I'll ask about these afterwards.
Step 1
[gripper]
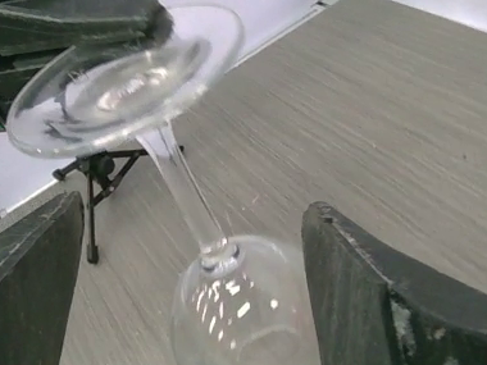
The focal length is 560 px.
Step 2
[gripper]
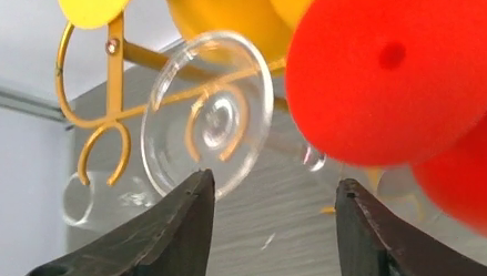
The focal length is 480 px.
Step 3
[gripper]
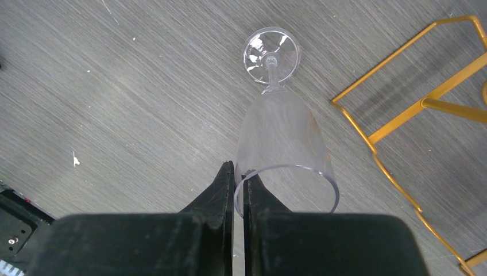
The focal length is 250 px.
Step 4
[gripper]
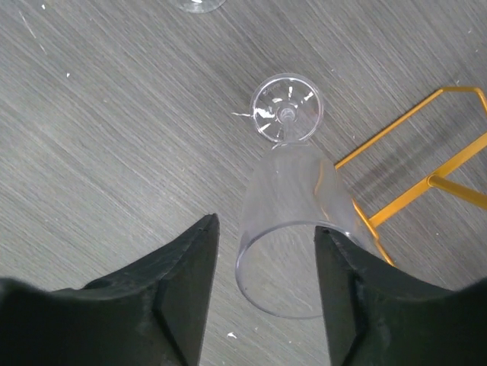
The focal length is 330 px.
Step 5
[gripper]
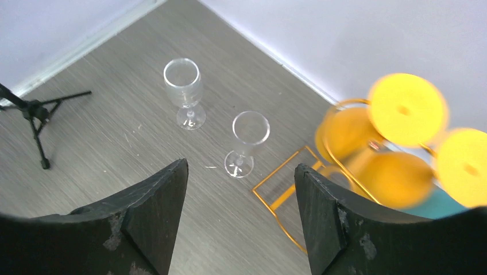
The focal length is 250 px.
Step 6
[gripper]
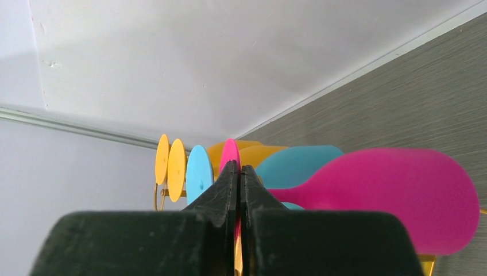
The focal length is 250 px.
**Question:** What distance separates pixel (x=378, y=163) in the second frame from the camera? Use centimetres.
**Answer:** 13.9 cm.

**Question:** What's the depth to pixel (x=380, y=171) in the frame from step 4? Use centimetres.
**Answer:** 34.0 cm.

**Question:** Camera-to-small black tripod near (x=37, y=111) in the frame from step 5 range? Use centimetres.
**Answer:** 48.7 cm.

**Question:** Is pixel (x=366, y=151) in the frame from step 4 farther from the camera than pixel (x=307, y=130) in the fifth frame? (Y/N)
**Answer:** N.

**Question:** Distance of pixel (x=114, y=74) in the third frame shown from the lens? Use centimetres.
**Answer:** 31.1 cm.

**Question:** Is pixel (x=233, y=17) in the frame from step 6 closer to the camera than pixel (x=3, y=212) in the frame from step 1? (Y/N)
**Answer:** Y.

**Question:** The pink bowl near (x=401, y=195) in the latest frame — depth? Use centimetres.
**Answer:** 15.8 cm.

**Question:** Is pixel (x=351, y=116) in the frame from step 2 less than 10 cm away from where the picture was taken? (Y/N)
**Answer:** N.

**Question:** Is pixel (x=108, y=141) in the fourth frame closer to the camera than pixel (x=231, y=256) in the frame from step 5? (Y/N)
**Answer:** Y.

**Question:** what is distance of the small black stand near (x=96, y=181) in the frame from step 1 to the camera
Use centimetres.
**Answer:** 68.5 cm.

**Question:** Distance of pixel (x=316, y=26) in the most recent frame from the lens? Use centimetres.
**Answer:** 44.3 cm.

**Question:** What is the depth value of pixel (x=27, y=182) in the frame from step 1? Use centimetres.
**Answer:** 81.0 cm.

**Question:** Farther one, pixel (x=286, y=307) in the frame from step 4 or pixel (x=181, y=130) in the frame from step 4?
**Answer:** Pixel (x=286, y=307) in the frame from step 4.

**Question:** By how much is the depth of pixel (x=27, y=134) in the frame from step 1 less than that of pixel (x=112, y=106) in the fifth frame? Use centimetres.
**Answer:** 42.7 cm.

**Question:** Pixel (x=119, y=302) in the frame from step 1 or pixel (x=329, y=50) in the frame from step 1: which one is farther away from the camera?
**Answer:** Pixel (x=329, y=50) in the frame from step 1.

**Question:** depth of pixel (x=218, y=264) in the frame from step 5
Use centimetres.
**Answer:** 48.3 cm.

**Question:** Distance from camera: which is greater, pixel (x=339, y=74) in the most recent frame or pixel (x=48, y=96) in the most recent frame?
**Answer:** Pixel (x=48, y=96) in the most recent frame.

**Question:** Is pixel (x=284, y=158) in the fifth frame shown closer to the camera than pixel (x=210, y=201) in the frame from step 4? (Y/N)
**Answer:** N.

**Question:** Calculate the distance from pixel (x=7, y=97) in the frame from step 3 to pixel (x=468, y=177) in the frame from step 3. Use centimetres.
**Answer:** 63.5 cm.

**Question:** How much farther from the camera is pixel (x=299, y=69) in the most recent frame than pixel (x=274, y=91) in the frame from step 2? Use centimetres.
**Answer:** 37.7 cm.

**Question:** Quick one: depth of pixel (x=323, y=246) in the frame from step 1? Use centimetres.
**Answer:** 12.7 cm.

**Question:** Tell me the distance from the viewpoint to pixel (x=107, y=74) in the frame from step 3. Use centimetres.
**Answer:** 31.2 cm.

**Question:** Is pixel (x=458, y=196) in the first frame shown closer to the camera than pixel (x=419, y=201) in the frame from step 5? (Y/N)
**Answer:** N.

